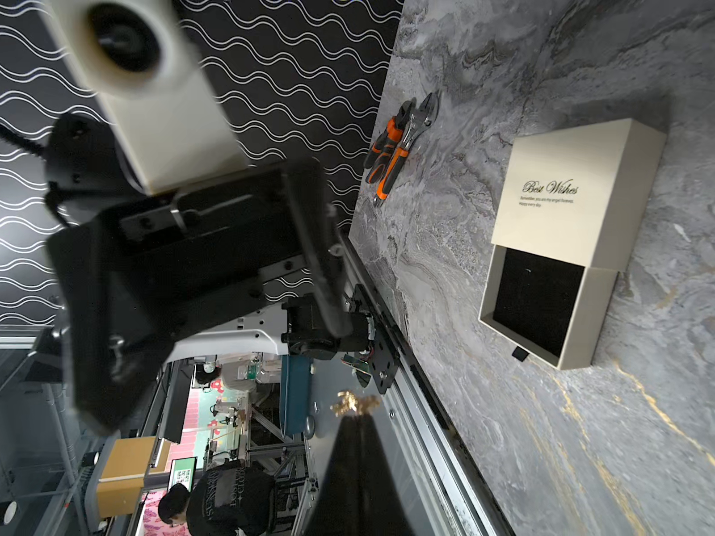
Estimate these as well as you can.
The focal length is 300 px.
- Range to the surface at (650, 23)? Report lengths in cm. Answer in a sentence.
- Along the camera's viewing axis, the surface at (650, 23) is 18.3 cm out.
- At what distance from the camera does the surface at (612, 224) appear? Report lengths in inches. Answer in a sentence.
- The depth of the surface at (612, 224) is 6.8 in.
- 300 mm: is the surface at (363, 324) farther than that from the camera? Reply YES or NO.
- YES
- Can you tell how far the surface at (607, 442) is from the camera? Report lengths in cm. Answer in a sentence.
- The depth of the surface at (607, 442) is 19.1 cm.
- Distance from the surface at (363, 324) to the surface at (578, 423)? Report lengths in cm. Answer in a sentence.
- A string stretched from the surface at (578, 423) to the surface at (363, 324) would measure 32.6 cm.
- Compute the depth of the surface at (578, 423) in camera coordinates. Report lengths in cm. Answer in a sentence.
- From where the picture was taken, the surface at (578, 423) is about 20.7 cm away.
